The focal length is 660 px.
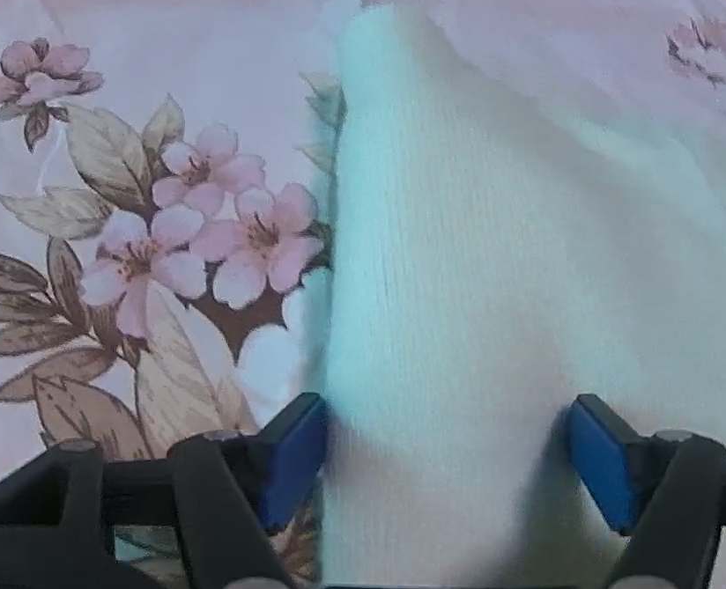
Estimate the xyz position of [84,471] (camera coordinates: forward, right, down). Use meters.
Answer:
(0.091, -0.043, 0.027)

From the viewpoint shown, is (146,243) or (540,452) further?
(146,243)

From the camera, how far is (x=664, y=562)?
0.07 m

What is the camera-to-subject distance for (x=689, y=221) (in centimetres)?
21.1

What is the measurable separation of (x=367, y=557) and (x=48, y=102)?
0.648 feet

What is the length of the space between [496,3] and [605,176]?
18.7cm

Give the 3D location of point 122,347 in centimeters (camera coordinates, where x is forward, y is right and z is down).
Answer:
(17.6, -6.8, 1.5)

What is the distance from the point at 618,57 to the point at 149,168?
0.925 feet

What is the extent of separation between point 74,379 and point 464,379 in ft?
0.34

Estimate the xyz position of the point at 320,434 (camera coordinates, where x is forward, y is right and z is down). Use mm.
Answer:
(143, -10, 31)

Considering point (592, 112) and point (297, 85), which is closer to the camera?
point (297, 85)

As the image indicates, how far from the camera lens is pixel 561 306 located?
0.543ft

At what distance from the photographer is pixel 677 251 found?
19.8cm

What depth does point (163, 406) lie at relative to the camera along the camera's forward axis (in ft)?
0.55

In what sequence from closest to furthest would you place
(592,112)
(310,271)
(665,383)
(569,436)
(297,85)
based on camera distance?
(569,436)
(665,383)
(310,271)
(297,85)
(592,112)

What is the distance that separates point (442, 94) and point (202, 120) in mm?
94

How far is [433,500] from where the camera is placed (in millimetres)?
138

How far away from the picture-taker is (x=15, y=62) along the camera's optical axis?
0.753 ft

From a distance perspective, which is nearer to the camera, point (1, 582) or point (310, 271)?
point (1, 582)

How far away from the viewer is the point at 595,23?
0.37m

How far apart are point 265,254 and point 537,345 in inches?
3.60

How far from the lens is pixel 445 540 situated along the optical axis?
13.5 centimetres

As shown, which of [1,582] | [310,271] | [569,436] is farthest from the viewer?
[310,271]
